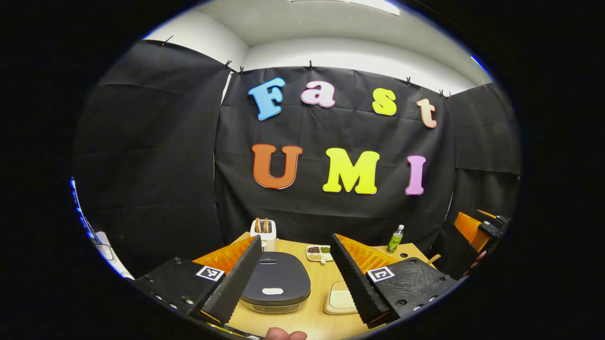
Estimate the distance from the camera to the point at (284, 242). (in cm)
74.8
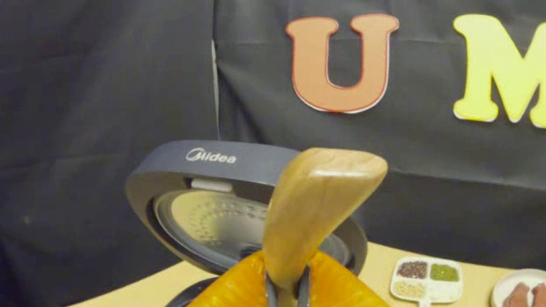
Estimate the distance from the camera to the point at (314, 170). (in cm)
8.7
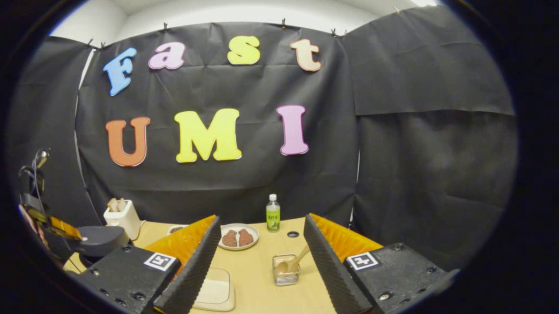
Estimate the distance from the camera to the point at (303, 81). (in cm)
97.0
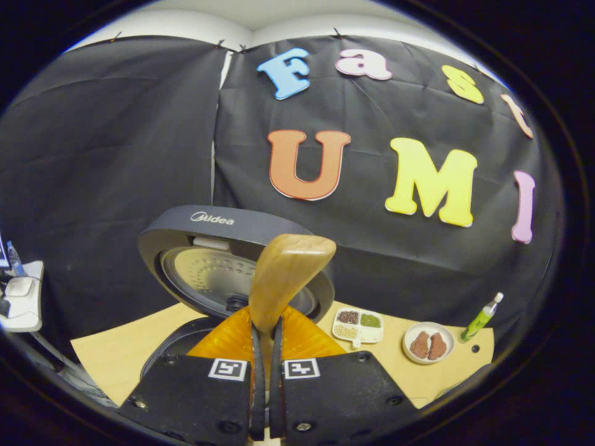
Estimate the distance from the camera to the point at (429, 238). (in cm)
57.9
